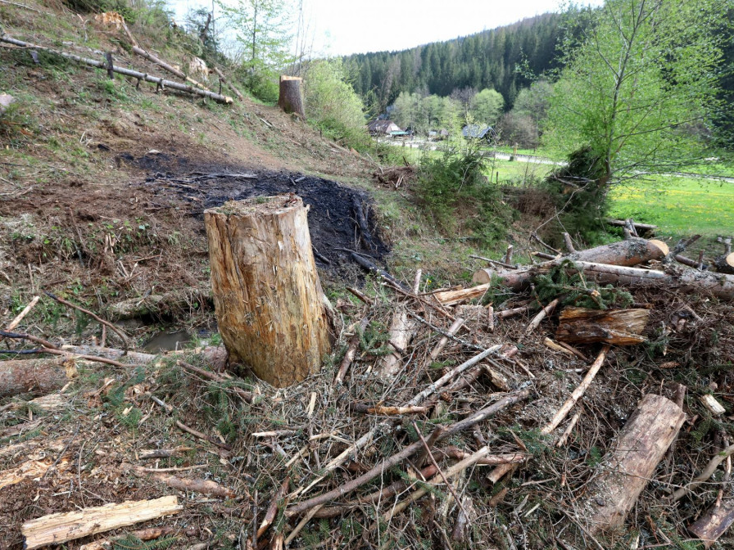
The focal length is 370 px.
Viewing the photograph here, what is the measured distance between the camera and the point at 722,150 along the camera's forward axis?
1102 centimetres

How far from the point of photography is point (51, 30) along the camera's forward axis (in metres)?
10.7

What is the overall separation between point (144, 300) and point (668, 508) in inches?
234

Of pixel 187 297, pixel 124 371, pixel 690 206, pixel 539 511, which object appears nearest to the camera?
pixel 539 511

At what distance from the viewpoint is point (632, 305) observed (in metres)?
3.59

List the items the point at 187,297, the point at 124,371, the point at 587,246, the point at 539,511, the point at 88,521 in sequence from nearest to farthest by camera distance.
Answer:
the point at 88,521 < the point at 539,511 < the point at 124,371 < the point at 187,297 < the point at 587,246

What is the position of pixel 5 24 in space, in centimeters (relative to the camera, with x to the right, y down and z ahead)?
(-1005, -694, 987)

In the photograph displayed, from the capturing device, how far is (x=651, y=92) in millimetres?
11059

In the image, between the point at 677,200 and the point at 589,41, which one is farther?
the point at 677,200

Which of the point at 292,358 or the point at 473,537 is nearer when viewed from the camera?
the point at 473,537

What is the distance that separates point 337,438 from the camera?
7.61 feet

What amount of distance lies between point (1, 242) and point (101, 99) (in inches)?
222

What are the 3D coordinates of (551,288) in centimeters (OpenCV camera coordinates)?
(179, 13, 375)

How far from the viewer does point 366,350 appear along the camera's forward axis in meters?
2.82

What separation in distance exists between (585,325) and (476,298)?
1.01 metres

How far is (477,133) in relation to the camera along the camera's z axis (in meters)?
10.9

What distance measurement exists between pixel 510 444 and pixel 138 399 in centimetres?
263

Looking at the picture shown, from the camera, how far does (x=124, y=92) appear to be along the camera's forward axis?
31.4 ft

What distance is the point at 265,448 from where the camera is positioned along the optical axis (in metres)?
2.36

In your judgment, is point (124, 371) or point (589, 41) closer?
point (124, 371)

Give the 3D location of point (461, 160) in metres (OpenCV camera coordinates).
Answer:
(2.49, -3.06, 10.08)

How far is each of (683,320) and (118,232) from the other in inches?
278

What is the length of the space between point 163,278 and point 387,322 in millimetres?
4120
